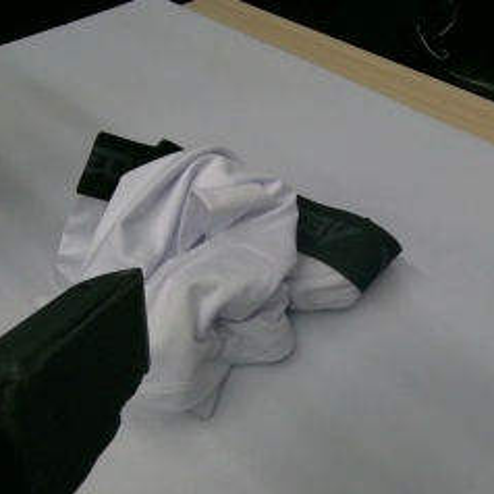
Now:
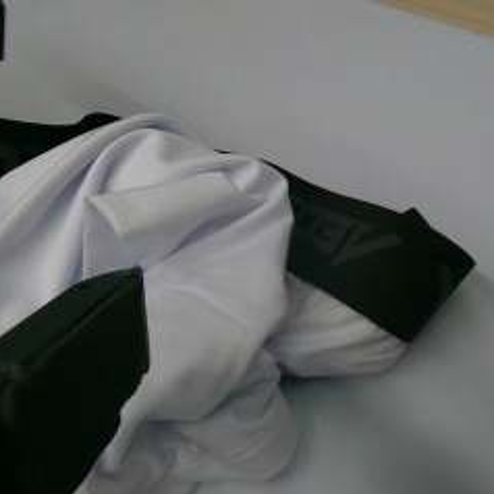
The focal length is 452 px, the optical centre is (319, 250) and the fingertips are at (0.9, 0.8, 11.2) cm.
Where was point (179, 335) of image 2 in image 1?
[240, 267]
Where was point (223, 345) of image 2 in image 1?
[264, 274]
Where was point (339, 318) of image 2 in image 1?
[324, 272]
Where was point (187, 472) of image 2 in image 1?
[230, 354]
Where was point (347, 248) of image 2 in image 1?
[329, 234]
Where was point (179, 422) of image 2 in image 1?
[231, 321]
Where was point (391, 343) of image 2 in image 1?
[352, 289]
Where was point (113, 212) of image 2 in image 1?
[206, 198]
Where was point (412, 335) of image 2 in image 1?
[364, 287]
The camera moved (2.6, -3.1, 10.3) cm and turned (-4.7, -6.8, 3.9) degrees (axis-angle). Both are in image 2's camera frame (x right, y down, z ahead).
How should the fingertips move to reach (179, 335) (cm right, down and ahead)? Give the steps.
Same point in image 1: (240, 267)
Lens distortion: small
Corrected for the turn = (240, 267) rotated by (4.7, 6.8, -3.9) degrees = (294, 233)
Disparity in x = 294 − 179 = 115 px
Pixels from centre = 294 − 319 = -25 px
Depth = (focal length × move right − pixels from centre × move ahead) ÷ disparity = (452 × 2.6 − (-25) × 10.3) ÷ 115 = (1175.2 − (-257.5)) ÷ 115 = 1432.7 ÷ 115 = 12.5 cm
Right of the camera = (x − centre x) × depth ÷ focal length = (179 − 319) × 12.5 ÷ 452 = -3.9 cm
Down from the camera = (y − centre y) × depth ÷ focal length = (335 − 250) × 12.5 ÷ 452 = 2.4 cm
From the fingertips = (right, down, depth) − fingertips = (-3.9, 2.4, 12.5) − (0.9, 0.8, 11.2) = (-4.8, 1.6, 1.3) cm
Would closing now pinch that exact spot? no
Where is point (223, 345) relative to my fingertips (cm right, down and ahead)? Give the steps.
Same point in image 1: (264, 274)
Lens distortion: small
Corrected for the turn = (264, 274) rotated by (4.7, 6.8, -3.9) degrees = (318, 239)
Disparity in y = 239 − 345 = -106 px
Pixels from centre = 239 − 250 = -11 px
Depth = (focal length × move down − pixels from centre × move ahead) ÷ disparity = (452 × (-3.1) − (-11) × 10.3) ÷ (-106) = (-1401.2 − (-113.3)) ÷ (-106) = -1287.9 ÷ (-106) = 12.2 cm
Right of the camera = (x − centre x) × depth ÷ focal length = (223 − 319) × 12.2 ÷ 452 = -2.6 cm
Down from the camera = (y − centre y) × depth ÷ focal length = (345 − 250) × 12.2 ÷ 452 = 2.6 cm
From the fingertips = (right, down, depth) − fingertips = (-2.6, 2.6, 12.2) − (0.9, 0.8, 11.2) = (-3.5, 1.8, 1.0) cm
Would closing now pinch that exact spot? no
